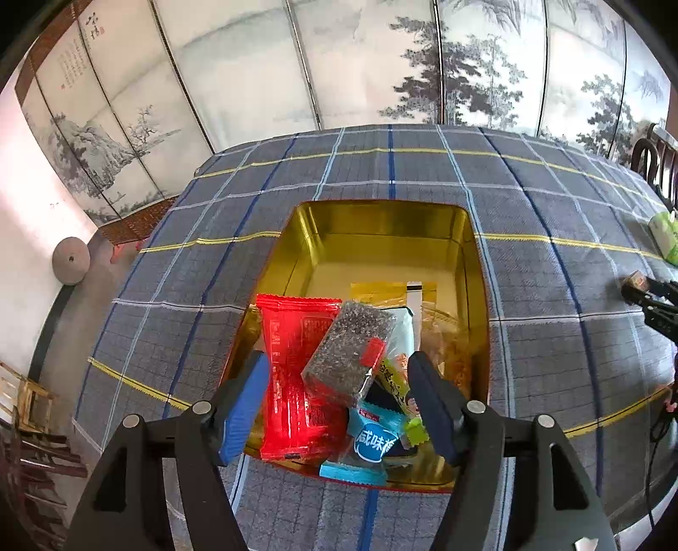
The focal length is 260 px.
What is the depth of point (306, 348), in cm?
16.4
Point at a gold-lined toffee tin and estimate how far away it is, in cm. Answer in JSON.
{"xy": [381, 224], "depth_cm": 26.6}
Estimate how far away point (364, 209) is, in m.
0.255
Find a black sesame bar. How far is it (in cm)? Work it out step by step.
Location: (349, 349)
Opposite edges: (322, 340), (376, 366)
Apparent size = √((376 − 322)² + (366 − 340)²) = 60 px
Actual size ≈ 3.4 cm
Depth = focal length × actual size ÷ apparent size = 260 × 3.4 ÷ 60 = 14.7 cm
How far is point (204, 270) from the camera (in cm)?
30.6
